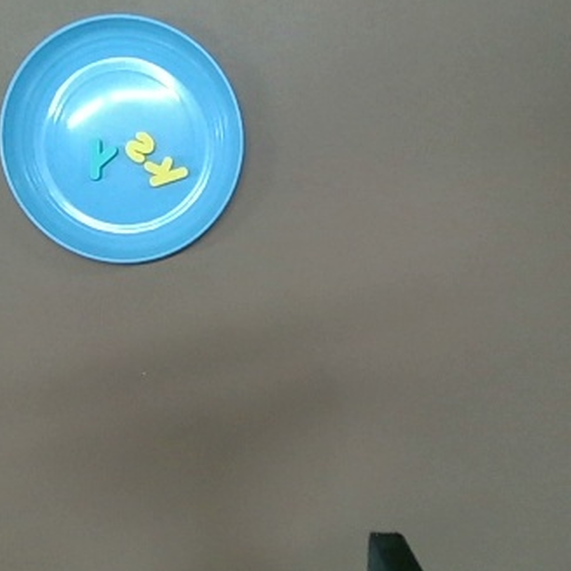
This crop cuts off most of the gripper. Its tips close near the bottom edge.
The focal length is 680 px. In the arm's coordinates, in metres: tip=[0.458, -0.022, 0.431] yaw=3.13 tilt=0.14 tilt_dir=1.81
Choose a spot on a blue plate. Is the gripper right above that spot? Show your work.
Blue plate: at (122, 129)
Where the gripper would land: (184, 254)
Offset right in the picture ~ -0.048 m
Offset up in the picture ~ 0.107 m
Picture right, in the arm's axes = (cos(yaw), sin(yaw)) = (cos(3.13), sin(3.13)) = (-1.000, 0.012)
Picture up, in the arm's axes = (-sin(yaw), cos(yaw)) = (-0.012, -1.000)
Move = offset right * picture right + offset up * picture up = -0.048 * (-1.000, 0.012) + 0.107 * (-0.012, -1.000) = (0.047, -0.108) m
Goal = tip + move = (0.458, -0.022) + (0.047, -0.108) = (0.505, -0.130) m
Distance to move = sqrt(0.047**2 + (-0.108)**2) = 0.118 m
Lined up (within 0.02 m)? 0.118 >= 0.02, so no
